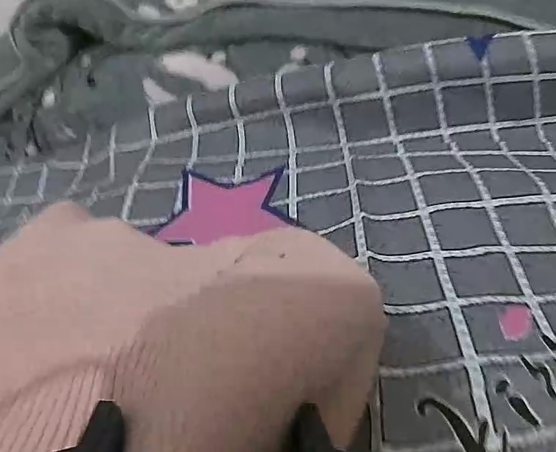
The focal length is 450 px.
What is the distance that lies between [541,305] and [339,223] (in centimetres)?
12.8

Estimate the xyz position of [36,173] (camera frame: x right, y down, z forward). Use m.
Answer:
(-0.251, -0.064, 0.427)

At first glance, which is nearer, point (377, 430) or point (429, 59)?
point (377, 430)

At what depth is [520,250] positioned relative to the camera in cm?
22.3

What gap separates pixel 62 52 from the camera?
0.444 meters

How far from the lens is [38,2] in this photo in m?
0.414

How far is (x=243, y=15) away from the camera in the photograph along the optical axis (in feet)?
1.306

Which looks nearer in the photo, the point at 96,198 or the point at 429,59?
the point at 429,59

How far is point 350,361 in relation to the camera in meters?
0.126

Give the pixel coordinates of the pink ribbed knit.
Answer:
(127, 358)

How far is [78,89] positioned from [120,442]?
0.425 m

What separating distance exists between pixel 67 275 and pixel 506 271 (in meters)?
0.217

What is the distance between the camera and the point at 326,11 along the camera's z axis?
378 millimetres

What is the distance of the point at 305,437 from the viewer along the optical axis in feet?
0.313

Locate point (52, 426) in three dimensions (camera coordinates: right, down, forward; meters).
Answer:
(-0.063, 0.055, 0.106)

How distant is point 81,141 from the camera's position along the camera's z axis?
0.442 meters

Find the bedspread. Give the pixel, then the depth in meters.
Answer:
(543, 358), 0.159 meters

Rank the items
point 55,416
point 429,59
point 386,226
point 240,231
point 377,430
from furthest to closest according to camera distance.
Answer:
point 429,59
point 240,231
point 386,226
point 377,430
point 55,416

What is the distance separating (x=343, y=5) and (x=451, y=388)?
1.106 ft
